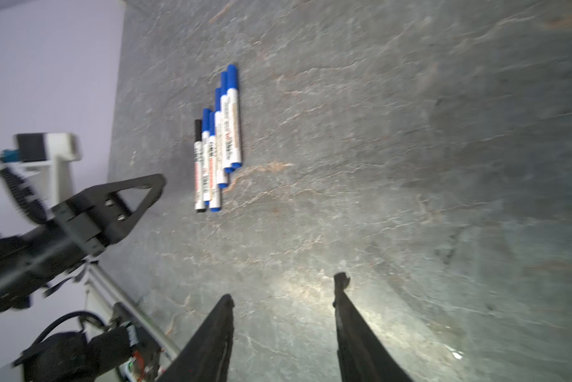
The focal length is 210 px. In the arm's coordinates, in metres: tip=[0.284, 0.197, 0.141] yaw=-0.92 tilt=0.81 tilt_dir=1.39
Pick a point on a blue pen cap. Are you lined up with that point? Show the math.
Blue pen cap: at (224, 73)
Going straight down, the gripper lands at: (360, 253)
Offset right in the picture: about -0.176 m
Offset up in the picture: about 0.217 m
Picture right, in the arm's axes = (cos(yaw), sin(yaw)) = (cos(-0.92), sin(-0.92)) = (0.606, -0.796)
Picture up, in the arm's axes = (-sin(yaw), cos(yaw)) = (0.796, 0.606)
Move = offset right * picture right + offset up * picture up = -0.176 * (0.606, -0.796) + 0.217 * (0.796, 0.606) = (0.066, 0.272) m
New position = tip + move = (0.284, 0.197) + (0.066, 0.272) = (0.350, 0.469) m
Distance to move = sqrt(0.066^2 + 0.272^2) = 0.280 m
Lined up (within 0.02 m)? 0.280 >= 0.02, so no
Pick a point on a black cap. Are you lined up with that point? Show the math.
Black cap: at (198, 121)
Going straight down, the gripper lands at: (360, 253)
Offset right in the picture: about -0.243 m
Offset up in the picture: about 0.168 m
Picture right, in the arm's axes = (cos(yaw), sin(yaw)) = (cos(-0.92), sin(-0.92)) = (0.606, -0.796)
Picture up, in the arm's axes = (-sin(yaw), cos(yaw)) = (0.796, 0.606)
Move = offset right * picture right + offset up * picture up = -0.243 * (0.606, -0.796) + 0.168 * (0.796, 0.606) = (-0.014, 0.295) m
New position = tip + move = (0.284, 0.197) + (-0.014, 0.295) = (0.270, 0.492) m
Distance to move = sqrt((-0.014)^2 + 0.295^2) = 0.295 m
Lined up (within 0.02 m)? 0.295 >= 0.02, so no
